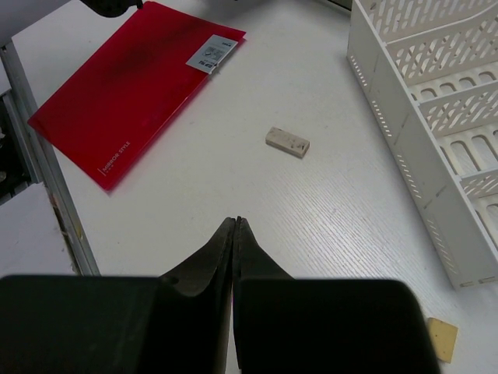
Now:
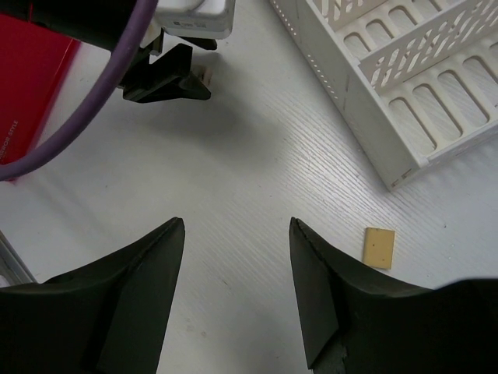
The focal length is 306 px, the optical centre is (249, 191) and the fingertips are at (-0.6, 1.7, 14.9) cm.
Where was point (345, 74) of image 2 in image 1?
[443, 184]
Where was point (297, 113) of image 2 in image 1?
[379, 200]
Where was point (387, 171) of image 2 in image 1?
[458, 271]
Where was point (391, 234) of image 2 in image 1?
[453, 330]
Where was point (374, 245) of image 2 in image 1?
[437, 336]
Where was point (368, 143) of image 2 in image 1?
[444, 243]
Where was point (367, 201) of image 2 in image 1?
[432, 293]
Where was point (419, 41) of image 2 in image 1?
out of view
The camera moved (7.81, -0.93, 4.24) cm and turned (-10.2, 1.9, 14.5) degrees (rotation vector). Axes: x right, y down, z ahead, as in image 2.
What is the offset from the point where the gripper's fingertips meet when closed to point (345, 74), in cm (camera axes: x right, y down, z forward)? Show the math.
Match in image 1: (443, 184)
Lens distortion: small
With the camera's turn undone = (443, 184) rotated by (10.2, -1.9, -14.5) degrees = (421, 82)
Parallax in x = 421 - 345 = 76 px
Pixels from centre = 421 - 249 = 172 px
Depth = (focal length × move right - pixels from centre × move ahead) / parallax = (306 × 7.81 - 172 × 4.24) / 76 = (2389.86 - 729.28) / 76 = 1660.58 / 76 = 21.8 cm
Right of the camera ≈ 7.0 cm
Down from the camera ≈ -8.4 cm
From the fingertips = (right, down, depth) - fingertips = (7.0, -8.4, 21.8) - (-0.6, 1.7, 14.9) = (7.6, -10.1, 6.9) cm
Would the fingertips close on that exact spot? no
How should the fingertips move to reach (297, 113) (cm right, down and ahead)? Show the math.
Match in image 1: (379, 200)
Lens distortion: small
With the camera's turn undone = (379, 200) rotated by (10.2, -1.9, -14.5) degrees = (361, 114)
Parallax in x = 361 - 297 = 64 px
Pixels from centre = 361 - 249 = 112 px
Depth = (focal length × move right - pixels from centre × move ahead) / parallax = (306 × 7.81 - 112 × 4.24) / 64 = (2389.86 - 474.88) / 64 = 1914.98 / 64 = 29.9 cm
Right of the camera = (x - centre x) × depth / focal length = (297 - 249) × 29.9 / 306 = 4.7 cm
Down from the camera = (y - centre y) × depth / focal length = (113 - 191) × 29.9 / 306 = -7.6 cm
From the fingertips = (right, down, depth) - fingertips = (4.7, -7.6, 29.9) - (-0.6, 1.7, 14.9) = (5.3, -9.3, 15.0) cm
Would the fingertips close on that exact spot? no
